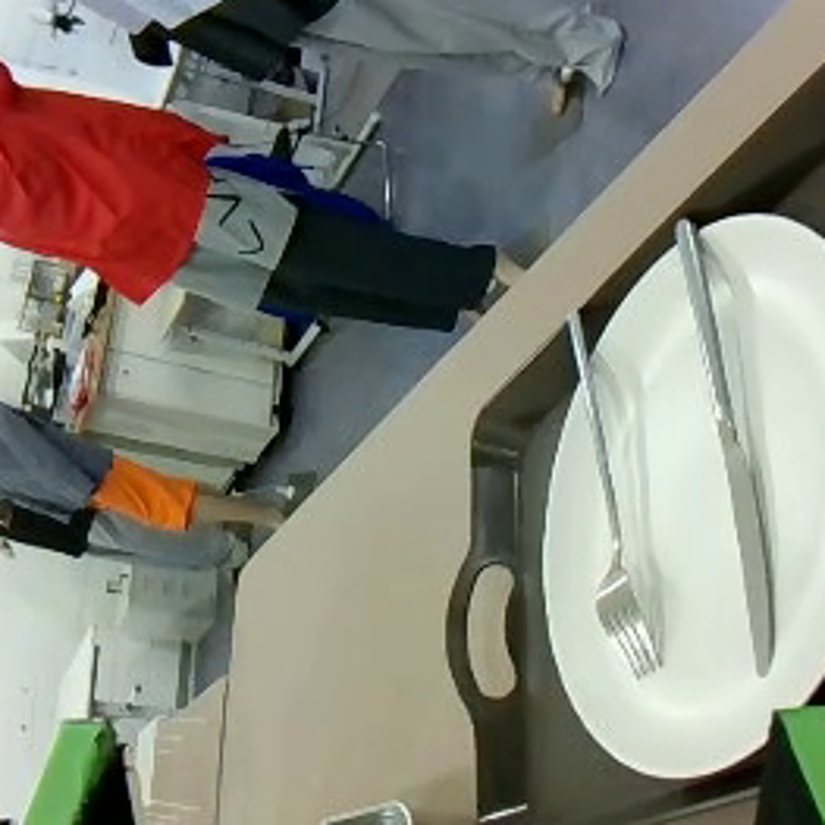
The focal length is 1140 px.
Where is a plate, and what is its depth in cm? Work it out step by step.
Location: (801, 343)
Edges: (656, 776), (780, 218)
Size in pixels = √((780 − 656)² + (776 − 218)²) = 572 px
True size ≈ 25.4 cm
Distance = focal length × true size ÷ size in pixels = 1140 × 25.4 ÷ 572 = 50.6 cm
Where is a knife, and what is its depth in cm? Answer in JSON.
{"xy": [748, 509], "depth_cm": 47.7}
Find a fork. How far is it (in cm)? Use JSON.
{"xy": [622, 613], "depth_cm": 54.4}
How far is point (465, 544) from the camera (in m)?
0.782
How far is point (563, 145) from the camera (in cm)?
281.4
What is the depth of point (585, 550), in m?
0.591
